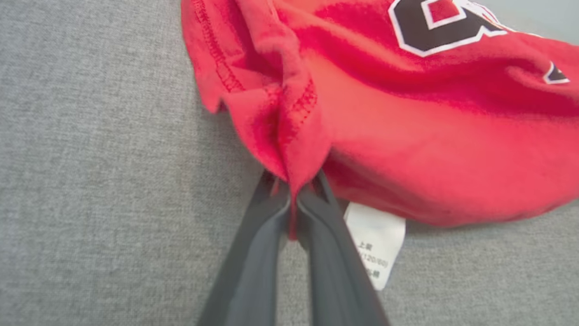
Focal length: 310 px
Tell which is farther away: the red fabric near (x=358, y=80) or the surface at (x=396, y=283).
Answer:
The red fabric near (x=358, y=80) is more distant.
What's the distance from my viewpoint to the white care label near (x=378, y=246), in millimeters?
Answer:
Its depth is about 134mm.
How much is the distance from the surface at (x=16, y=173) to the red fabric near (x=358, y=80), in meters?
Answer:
Around 0.167m.
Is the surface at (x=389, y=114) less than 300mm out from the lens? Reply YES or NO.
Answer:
YES
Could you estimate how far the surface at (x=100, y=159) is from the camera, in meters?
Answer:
It's 0.114m away.
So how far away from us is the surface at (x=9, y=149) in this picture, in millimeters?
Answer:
I'd estimate 104mm.
